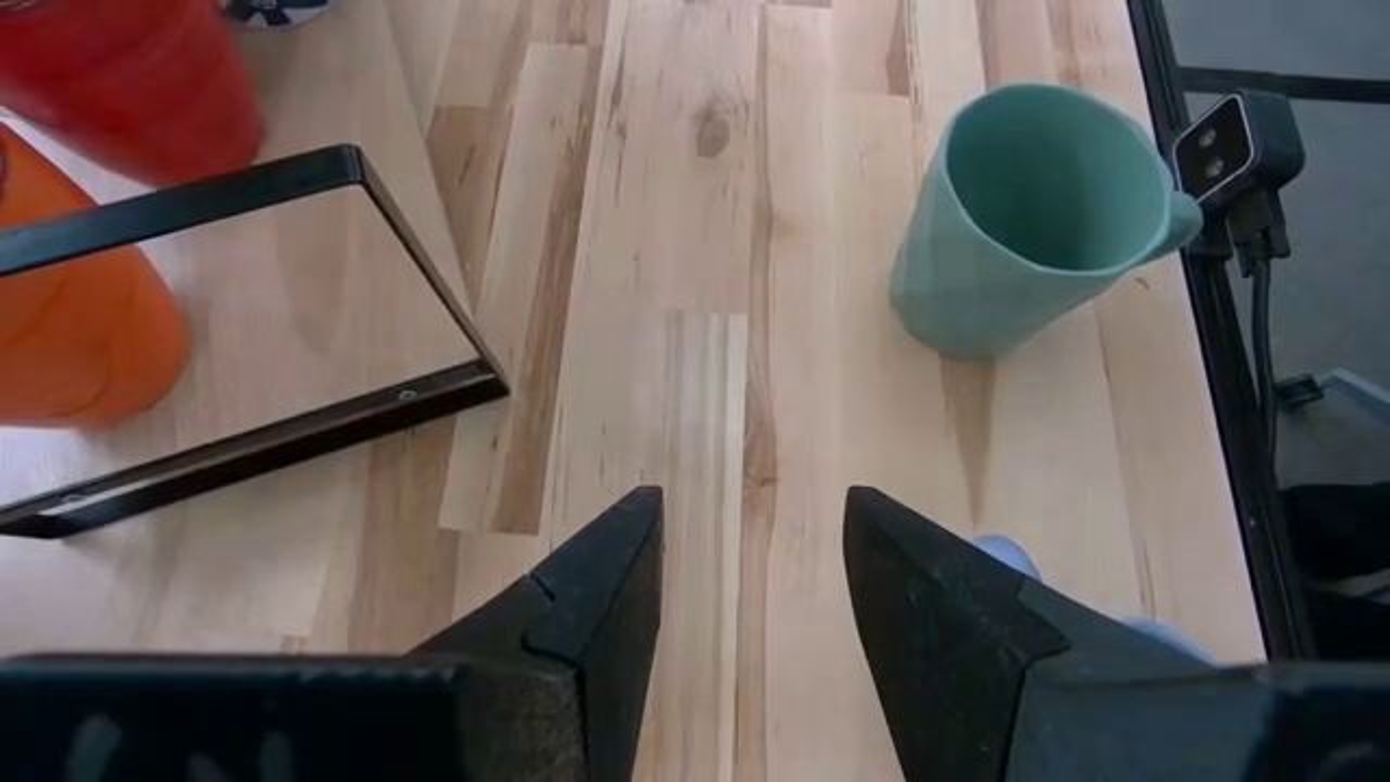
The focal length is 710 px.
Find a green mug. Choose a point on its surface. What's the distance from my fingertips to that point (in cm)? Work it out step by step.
Where the fingertips would meet: at (765, 520), depth ≈ 11.0 cm
Green mug: at (1054, 207), depth ≈ 31.7 cm
Ahead = object depth - fingertip depth = 31.7 - 11.0 = 20.7 cm
Right of the fingertips ≈ 15.0 cm
Down from the fingertips ≈ -10.5 cm
Straight-line distance = √(ahead² + right² + down²) = √(20.7² + 15.0² + (-10.5)²) = 27.6 cm
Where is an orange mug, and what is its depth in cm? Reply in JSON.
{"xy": [94, 326], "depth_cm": 23.4}
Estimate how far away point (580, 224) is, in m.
0.36
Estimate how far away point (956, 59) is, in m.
0.41
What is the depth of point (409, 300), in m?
0.29
